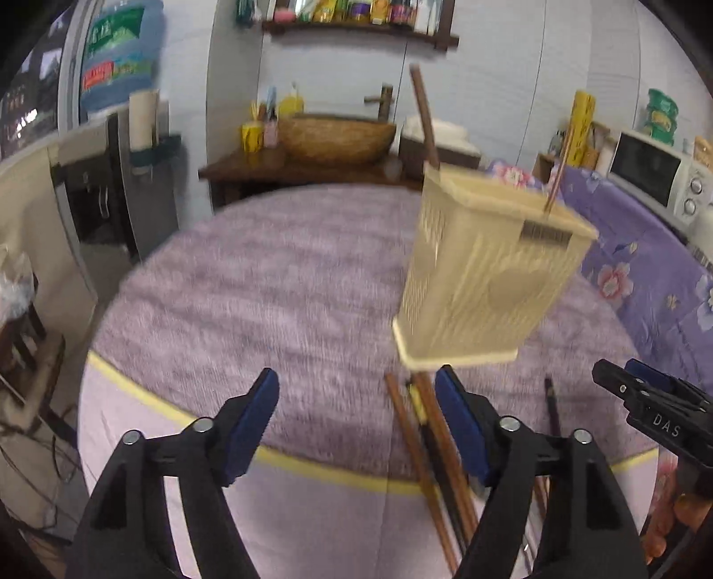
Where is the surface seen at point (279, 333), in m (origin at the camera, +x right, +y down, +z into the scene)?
(-0.071, 0.032, 0.242)

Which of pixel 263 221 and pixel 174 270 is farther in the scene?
pixel 263 221

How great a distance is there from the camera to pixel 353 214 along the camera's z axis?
459 mm

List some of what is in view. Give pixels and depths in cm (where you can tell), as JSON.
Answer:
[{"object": "worktop", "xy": [267, 290], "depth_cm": 28.4}, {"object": "microwave", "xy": [655, 174]}, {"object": "cream utensil holder", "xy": [485, 271], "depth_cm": 16.3}, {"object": "wicker basin", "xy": [337, 138], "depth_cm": 64.1}]

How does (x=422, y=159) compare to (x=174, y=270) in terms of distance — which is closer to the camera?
(x=174, y=270)

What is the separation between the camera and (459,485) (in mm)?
149

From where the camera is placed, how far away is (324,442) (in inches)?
6.80

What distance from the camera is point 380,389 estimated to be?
212mm

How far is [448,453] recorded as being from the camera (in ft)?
0.553

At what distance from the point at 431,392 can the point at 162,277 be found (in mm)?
327

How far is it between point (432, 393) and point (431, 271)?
0.337 ft

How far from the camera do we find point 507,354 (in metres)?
0.243

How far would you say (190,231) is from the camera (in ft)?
1.197

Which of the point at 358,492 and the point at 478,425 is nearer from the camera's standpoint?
the point at 478,425

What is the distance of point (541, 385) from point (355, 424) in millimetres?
192

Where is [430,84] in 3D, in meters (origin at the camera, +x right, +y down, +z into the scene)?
(0.293, -0.859, 0.821)

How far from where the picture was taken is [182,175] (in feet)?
2.383

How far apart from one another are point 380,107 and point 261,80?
52.8cm
